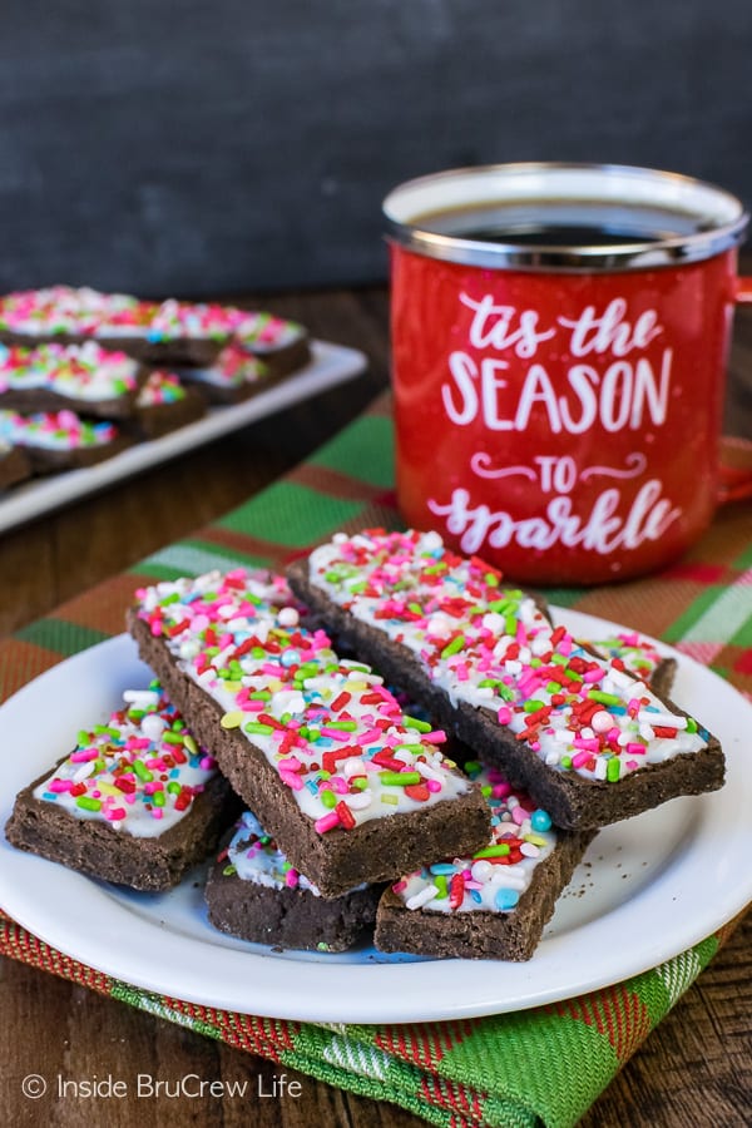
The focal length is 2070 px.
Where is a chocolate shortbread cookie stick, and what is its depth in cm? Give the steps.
Pixel: (506, 677)
Edges: (315, 553), (694, 793)
Size in pixels = √((694 − 315)² + (793 − 553)²) = 449 px
True size ≈ 8.8 cm
Depth = focal length × true size ÷ size in pixels = 2070 × 8.8 ÷ 449 = 40.6 cm
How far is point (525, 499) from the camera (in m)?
0.494
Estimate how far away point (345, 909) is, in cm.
36.9
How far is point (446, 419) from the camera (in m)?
0.497
